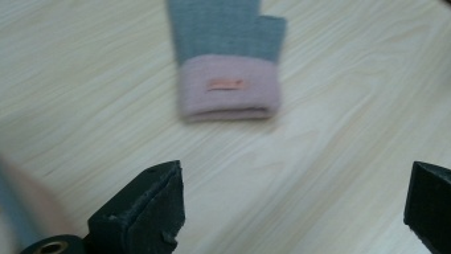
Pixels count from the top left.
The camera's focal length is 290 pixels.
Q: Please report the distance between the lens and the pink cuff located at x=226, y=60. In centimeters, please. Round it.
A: 24
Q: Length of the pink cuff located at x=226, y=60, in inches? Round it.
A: 3
